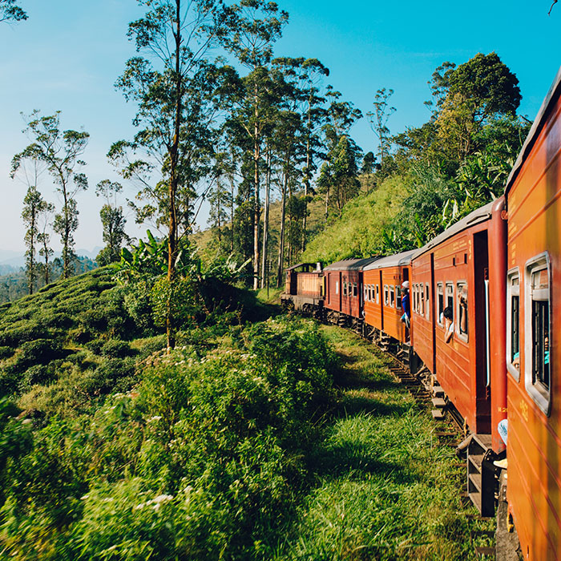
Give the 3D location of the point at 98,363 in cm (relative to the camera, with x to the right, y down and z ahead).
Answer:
(-727, 332, 1836)

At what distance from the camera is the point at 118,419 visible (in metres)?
5.02

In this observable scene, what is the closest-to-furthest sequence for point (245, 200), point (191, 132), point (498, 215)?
point (498, 215)
point (191, 132)
point (245, 200)

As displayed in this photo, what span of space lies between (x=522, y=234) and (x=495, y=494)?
343cm

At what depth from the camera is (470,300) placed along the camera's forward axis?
488 cm

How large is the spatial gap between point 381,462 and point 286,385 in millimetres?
2385

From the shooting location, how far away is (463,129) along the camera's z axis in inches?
1310

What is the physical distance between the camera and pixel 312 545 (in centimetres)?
448

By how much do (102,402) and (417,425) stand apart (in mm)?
5688

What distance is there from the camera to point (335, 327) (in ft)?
72.6

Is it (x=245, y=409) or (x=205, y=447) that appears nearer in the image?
(x=205, y=447)

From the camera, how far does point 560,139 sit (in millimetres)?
2035

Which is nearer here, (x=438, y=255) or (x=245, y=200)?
(x=438, y=255)

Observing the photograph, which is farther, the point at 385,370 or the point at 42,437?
the point at 385,370

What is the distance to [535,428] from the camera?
8.19ft

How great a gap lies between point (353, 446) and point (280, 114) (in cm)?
3644

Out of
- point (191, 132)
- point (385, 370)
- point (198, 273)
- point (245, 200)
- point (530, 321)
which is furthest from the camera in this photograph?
point (245, 200)

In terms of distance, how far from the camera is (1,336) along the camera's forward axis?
22609mm

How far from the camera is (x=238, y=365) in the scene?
26.5 feet

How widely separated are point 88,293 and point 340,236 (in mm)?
20862

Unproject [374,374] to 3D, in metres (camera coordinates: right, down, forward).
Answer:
(2.41, 2.41, 11.73)

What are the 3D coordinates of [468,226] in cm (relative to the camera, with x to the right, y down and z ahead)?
(205, -59, 500)

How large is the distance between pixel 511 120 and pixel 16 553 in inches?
1263
